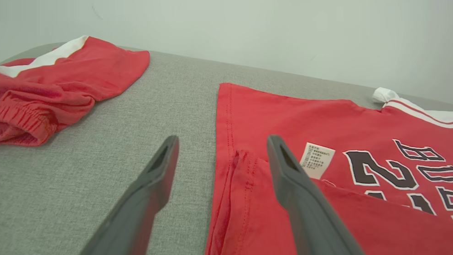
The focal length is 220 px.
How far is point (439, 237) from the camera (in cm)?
16.9
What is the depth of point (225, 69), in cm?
38.7
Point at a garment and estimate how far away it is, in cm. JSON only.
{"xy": [413, 179], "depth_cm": 22.3}
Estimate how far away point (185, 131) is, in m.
0.230
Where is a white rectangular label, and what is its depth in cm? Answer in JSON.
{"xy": [318, 154], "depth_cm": 18.3}
